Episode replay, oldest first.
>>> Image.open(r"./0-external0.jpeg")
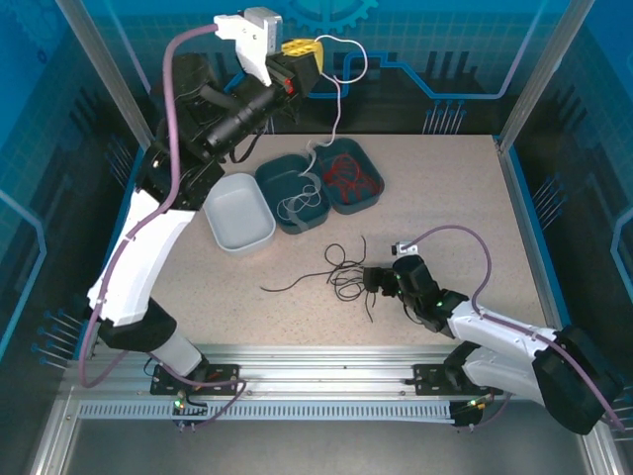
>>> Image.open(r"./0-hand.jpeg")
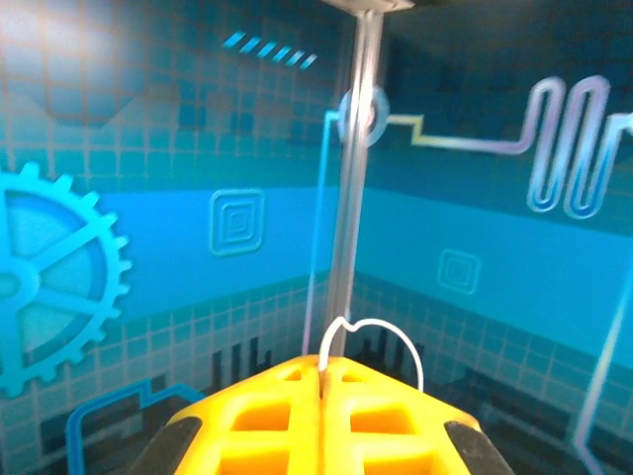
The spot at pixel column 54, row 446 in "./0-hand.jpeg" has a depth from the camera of 523 millimeters.
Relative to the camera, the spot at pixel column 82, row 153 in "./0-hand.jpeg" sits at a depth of 468 millimeters.
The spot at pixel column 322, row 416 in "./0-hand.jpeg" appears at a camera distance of 65 millimeters.
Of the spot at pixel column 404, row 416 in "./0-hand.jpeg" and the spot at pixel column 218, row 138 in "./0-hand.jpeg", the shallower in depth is the spot at pixel column 404, row 416 in "./0-hand.jpeg".
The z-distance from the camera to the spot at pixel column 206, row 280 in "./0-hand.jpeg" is 648 millimeters.
